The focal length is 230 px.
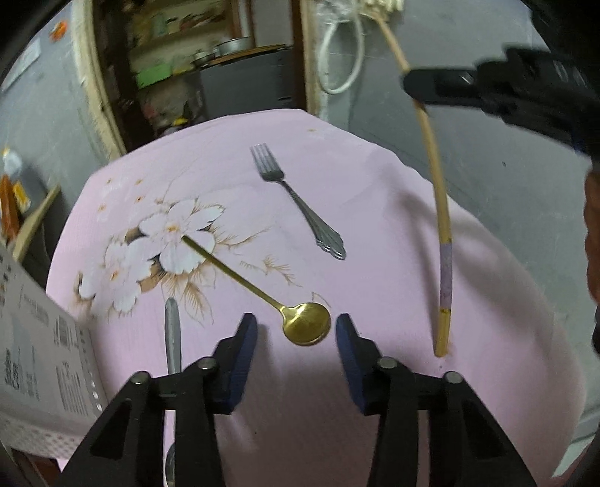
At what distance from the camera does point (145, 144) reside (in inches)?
41.75

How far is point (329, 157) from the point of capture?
0.856 ft

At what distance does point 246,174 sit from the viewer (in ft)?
0.799

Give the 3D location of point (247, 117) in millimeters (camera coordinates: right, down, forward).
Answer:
(-92, -269, 364)

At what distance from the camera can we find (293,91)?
93.8cm

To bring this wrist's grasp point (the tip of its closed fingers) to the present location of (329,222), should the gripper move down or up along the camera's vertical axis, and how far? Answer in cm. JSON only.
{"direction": "up", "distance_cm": 6.6}

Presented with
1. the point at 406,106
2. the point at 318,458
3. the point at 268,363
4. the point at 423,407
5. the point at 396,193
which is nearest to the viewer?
the point at 423,407

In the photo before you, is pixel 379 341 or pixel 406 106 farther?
pixel 406 106

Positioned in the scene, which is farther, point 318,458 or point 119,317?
point 119,317

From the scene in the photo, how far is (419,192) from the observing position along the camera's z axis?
0.211 m

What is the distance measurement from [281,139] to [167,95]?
1796 millimetres

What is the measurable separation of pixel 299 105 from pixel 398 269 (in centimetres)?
87.3

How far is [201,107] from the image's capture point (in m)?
0.851

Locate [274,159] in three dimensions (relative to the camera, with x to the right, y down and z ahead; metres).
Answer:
(-0.026, -0.123, 0.260)

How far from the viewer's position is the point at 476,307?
5.09 inches

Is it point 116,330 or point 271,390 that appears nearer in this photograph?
point 271,390

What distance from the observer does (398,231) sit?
17.8 centimetres

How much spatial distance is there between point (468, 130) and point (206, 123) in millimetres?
591

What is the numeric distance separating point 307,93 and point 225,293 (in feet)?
2.744

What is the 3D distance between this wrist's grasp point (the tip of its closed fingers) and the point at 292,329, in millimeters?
7

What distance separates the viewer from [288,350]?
0.411 feet

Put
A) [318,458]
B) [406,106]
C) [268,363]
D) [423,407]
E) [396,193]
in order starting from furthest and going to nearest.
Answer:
1. [406,106]
2. [396,193]
3. [268,363]
4. [318,458]
5. [423,407]

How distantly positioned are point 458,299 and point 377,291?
64mm

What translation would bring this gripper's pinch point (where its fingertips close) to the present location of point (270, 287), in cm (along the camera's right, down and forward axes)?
(-1.7, -1.7, 2.2)

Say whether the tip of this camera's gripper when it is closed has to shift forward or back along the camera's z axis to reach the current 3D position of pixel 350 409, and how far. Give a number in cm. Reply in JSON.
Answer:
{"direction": "back", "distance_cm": 2.8}

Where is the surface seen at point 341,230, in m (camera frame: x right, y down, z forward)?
(0.036, -0.025, 0.181)

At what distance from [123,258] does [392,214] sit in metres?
0.254
